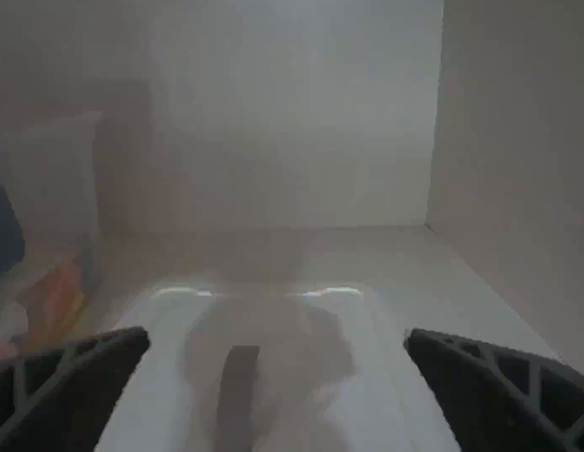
line length the surface at 277,408 to the surface at 493,298 (centimetres): 32.4
the surface at 84,240 camera depth (centimetres): 47.6
camera-nearest of the surface at 277,408 and the surface at 512,27: surface at 277,408
the surface at 316,22 depth (centimetres): 61.7
the surface at 493,298 observed depth (centimetres): 49.9
the surface at 55,100 depth estimate (centimetres): 63.7
camera depth of the surface at 69,353 (centimetres): 8.3
distance the surface at 84,240 to the surface at 316,22 (centimetres): 46.5
